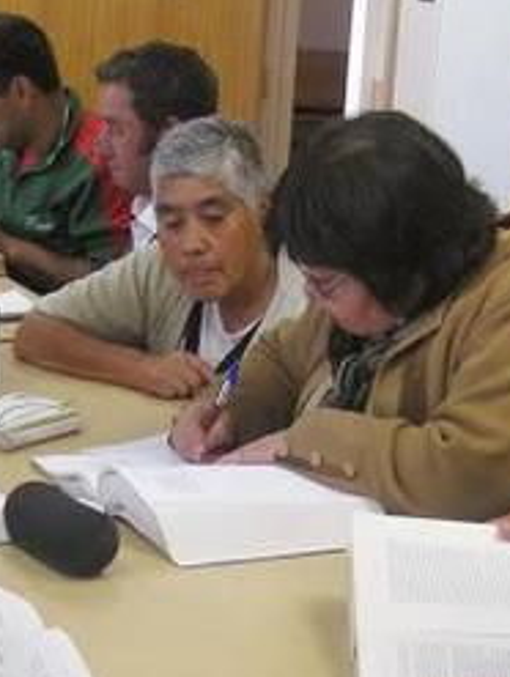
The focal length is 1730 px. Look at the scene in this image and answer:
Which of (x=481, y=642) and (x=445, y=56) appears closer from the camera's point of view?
(x=481, y=642)

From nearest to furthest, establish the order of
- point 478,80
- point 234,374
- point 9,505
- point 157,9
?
1. point 9,505
2. point 234,374
3. point 478,80
4. point 157,9

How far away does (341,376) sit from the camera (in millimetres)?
2313

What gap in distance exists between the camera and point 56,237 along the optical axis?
13.5 ft

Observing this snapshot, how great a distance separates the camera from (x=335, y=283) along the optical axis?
2.18m

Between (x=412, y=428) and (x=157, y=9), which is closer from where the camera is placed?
(x=412, y=428)

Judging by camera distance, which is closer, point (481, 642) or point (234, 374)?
point (481, 642)

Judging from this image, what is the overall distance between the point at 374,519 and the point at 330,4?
6457 mm

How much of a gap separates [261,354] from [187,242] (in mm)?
275

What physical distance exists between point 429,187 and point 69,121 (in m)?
2.21

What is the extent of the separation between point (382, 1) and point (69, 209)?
5.73 feet

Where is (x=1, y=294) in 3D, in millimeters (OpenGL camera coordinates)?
(-490, 84, -3375)

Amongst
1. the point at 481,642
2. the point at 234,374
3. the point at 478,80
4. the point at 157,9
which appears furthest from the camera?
the point at 157,9

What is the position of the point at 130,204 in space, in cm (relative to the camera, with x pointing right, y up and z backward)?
(-29, 31, -405)

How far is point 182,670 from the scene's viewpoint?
1569 millimetres

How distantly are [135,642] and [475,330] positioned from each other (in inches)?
27.6

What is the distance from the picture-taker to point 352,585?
160 centimetres

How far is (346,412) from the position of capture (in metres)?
2.19

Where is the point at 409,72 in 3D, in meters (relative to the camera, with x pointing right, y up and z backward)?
(0.42, 0.72, -4.75)

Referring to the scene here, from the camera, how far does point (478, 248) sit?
2182mm

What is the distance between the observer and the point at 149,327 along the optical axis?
2.95 m

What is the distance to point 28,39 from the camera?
13.7 ft

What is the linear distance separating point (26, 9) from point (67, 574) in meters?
3.95
